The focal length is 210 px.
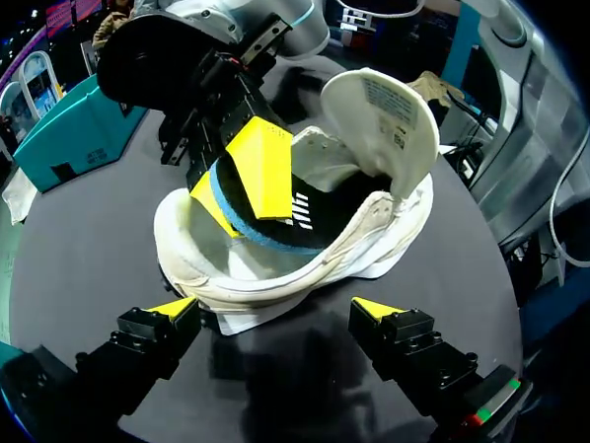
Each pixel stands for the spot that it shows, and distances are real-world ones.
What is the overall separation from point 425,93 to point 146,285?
8.400 ft

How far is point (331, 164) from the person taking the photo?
156 mm

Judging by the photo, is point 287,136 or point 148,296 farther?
point 148,296

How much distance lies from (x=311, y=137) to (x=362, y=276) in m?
0.134

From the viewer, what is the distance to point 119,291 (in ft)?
0.512

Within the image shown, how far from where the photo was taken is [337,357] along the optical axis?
0.153 m

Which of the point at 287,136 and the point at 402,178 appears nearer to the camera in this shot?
the point at 287,136

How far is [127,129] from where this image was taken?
0.909ft

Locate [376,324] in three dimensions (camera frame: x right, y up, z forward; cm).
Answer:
(3.4, -4.2, 7.5)

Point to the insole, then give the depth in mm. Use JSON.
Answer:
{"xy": [257, 227], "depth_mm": 88}

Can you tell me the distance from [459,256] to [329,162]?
22.9cm

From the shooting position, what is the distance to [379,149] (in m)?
0.126

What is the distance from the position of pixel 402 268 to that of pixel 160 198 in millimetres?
300

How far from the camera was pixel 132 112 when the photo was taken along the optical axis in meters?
0.288

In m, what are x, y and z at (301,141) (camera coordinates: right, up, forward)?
(0.005, 0.052, 0.130)

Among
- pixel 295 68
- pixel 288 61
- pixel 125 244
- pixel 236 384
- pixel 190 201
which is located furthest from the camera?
pixel 288 61

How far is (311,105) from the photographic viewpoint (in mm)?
373

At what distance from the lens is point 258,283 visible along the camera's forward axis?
10.2 centimetres
